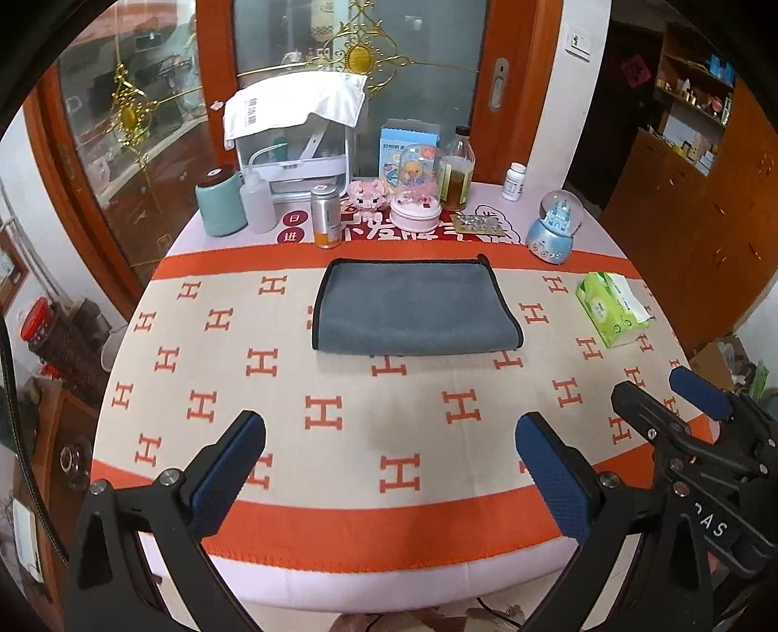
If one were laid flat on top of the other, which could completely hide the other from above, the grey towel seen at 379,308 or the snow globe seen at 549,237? the grey towel
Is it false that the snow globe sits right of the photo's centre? no
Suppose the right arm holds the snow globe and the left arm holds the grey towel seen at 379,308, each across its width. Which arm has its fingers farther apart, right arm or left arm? left arm
